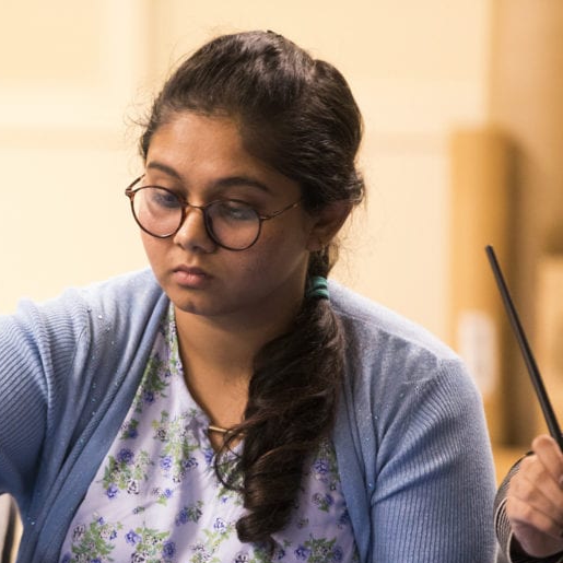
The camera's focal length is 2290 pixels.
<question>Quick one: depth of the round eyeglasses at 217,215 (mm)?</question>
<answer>~1966 mm</answer>
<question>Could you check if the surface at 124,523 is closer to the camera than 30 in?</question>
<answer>nope</answer>
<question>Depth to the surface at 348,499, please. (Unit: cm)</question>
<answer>~201.7 cm</answer>
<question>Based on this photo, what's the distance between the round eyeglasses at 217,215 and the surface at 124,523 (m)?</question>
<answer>~0.292 m</answer>
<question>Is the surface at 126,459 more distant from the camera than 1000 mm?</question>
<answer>yep</answer>
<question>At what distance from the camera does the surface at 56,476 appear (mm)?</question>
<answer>~2091 mm</answer>
